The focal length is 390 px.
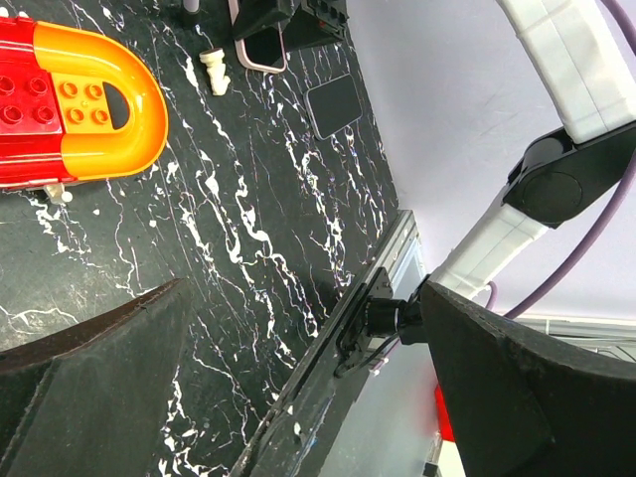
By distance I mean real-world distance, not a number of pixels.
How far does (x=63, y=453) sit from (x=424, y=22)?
70.6 centimetres

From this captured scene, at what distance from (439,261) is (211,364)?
640mm

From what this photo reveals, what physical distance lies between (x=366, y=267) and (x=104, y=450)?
0.599m

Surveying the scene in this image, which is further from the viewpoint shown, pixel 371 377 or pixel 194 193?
pixel 371 377

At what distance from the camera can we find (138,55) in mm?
332

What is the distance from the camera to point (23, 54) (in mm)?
229

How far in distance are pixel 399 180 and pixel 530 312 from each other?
16.11 inches

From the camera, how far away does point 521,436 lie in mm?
80

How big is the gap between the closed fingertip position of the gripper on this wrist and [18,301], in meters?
0.218

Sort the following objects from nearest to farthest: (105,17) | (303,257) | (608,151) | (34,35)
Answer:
(34,35) < (105,17) < (608,151) < (303,257)

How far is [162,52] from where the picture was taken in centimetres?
35.1

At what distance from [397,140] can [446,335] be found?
0.674 metres

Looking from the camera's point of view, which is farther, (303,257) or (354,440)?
(354,440)

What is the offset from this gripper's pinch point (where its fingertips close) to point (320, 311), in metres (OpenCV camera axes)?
(0.016, 0.079, 0.396)

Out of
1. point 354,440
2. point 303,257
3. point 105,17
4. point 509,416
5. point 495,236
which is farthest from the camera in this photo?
point 354,440

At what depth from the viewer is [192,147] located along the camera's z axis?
0.375m

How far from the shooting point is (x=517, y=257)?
2.556 feet

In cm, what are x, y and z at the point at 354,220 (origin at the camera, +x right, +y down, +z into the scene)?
(7.1, -3.5, 63.5)

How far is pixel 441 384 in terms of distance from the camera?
4.98 inches

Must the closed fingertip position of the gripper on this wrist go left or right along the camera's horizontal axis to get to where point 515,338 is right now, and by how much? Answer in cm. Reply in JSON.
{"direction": "right", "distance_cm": 4.9}

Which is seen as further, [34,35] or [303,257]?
[303,257]

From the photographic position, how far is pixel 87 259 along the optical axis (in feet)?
0.952

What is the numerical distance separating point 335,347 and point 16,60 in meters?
0.485

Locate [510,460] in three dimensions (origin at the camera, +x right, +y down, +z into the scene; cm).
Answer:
(4.4, 4.8, 8.4)

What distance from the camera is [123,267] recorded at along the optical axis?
31.3 centimetres

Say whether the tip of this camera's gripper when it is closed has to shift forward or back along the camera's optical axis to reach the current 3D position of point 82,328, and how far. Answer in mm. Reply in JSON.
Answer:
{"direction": "back", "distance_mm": 56}

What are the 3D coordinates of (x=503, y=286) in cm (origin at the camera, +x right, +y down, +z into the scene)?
(41.5, 9.7, 83.3)
